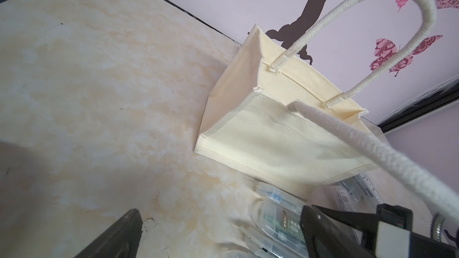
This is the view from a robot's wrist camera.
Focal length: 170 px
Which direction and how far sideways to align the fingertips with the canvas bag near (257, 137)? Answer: Right: 5 centimeters.
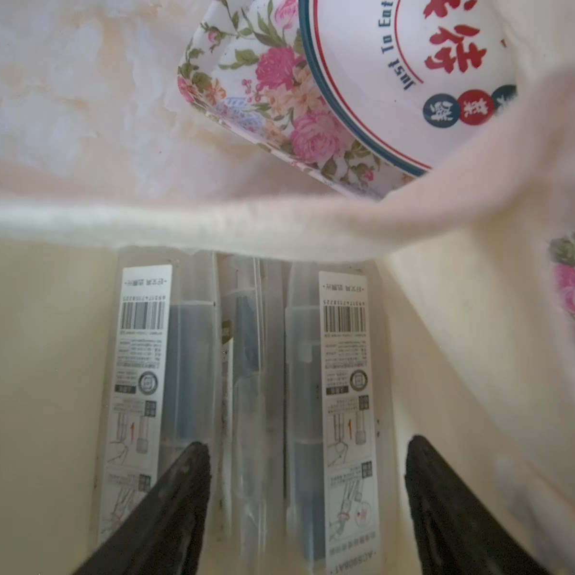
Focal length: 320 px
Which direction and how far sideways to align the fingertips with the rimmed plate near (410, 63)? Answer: Right: 5 centimeters.
